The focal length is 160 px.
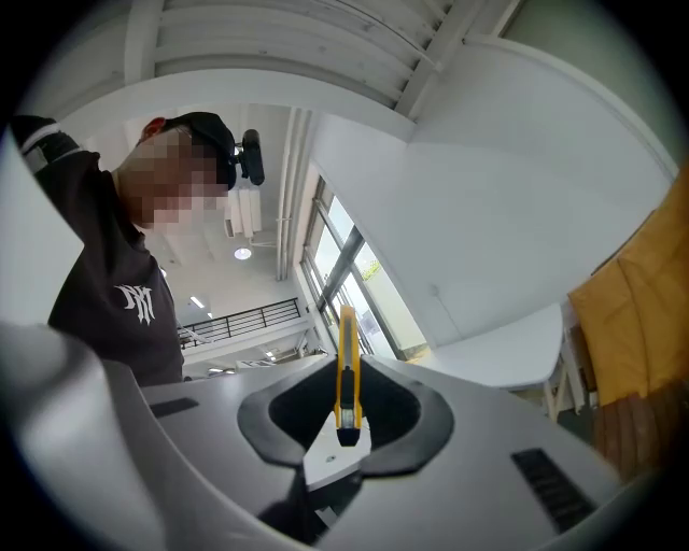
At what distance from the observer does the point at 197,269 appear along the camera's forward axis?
14.942 feet

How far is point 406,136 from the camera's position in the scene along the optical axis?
1146mm

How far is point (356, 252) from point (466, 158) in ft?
6.776

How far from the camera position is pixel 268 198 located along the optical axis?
3.749 metres

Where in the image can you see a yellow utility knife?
(348, 372)

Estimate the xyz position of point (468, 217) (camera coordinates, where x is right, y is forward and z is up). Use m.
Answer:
(0.906, 1.011, 0.415)

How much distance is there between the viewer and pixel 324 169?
2.559 meters

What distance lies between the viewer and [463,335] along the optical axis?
1180 millimetres

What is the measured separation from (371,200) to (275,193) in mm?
3066

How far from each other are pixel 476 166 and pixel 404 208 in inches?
29.01

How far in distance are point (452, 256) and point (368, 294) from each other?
163.8cm

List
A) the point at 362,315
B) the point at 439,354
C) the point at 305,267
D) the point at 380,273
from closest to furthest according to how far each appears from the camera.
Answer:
the point at 439,354 → the point at 380,273 → the point at 362,315 → the point at 305,267

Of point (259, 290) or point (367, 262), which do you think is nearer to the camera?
point (367, 262)

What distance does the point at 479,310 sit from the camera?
41.29 inches

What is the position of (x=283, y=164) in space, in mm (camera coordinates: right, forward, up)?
(-1328, 2897, 2291)

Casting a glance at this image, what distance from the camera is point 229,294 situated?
485.1cm

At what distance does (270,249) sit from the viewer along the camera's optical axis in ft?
17.814

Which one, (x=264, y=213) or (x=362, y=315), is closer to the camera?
(x=362, y=315)
